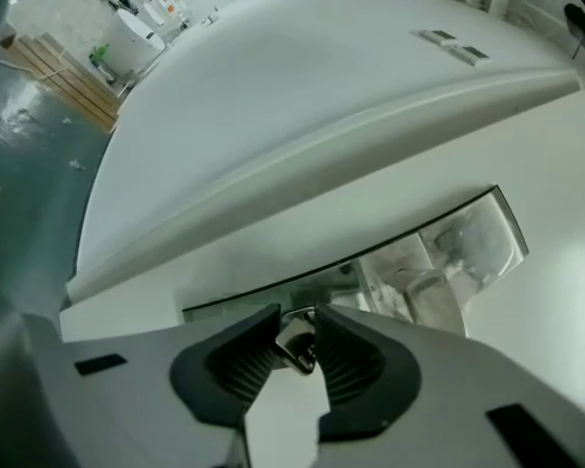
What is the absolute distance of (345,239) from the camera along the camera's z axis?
0.494 feet

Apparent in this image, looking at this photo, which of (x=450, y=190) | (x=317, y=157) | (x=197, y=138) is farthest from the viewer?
(x=197, y=138)

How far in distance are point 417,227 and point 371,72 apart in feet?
1.00

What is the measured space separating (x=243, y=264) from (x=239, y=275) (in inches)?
0.46

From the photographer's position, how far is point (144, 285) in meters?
0.22

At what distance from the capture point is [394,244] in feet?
0.43

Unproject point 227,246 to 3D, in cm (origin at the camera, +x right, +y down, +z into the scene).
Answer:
(-6.8, 1.4, 18.3)

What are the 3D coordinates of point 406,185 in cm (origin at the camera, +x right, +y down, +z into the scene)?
(10.4, -4.2, 14.4)

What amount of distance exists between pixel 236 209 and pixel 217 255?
0.07 meters

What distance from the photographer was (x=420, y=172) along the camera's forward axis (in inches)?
5.61

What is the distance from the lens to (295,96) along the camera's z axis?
266mm

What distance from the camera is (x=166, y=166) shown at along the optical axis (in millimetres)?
322

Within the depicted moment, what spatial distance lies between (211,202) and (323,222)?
0.599 feet

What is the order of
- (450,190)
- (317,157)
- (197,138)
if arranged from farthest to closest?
(197,138) → (317,157) → (450,190)

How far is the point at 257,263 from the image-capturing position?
6.67 inches

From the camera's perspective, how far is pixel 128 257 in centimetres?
30.8

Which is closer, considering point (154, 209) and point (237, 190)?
point (237, 190)

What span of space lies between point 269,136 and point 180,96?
7.48 inches

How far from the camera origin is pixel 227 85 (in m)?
0.24

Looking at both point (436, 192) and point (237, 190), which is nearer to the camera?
point (436, 192)

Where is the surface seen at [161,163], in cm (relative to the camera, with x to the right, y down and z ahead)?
(-28.3, -14.5, 32.3)

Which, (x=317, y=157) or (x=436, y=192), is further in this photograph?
(x=317, y=157)

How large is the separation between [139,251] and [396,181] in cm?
42.9
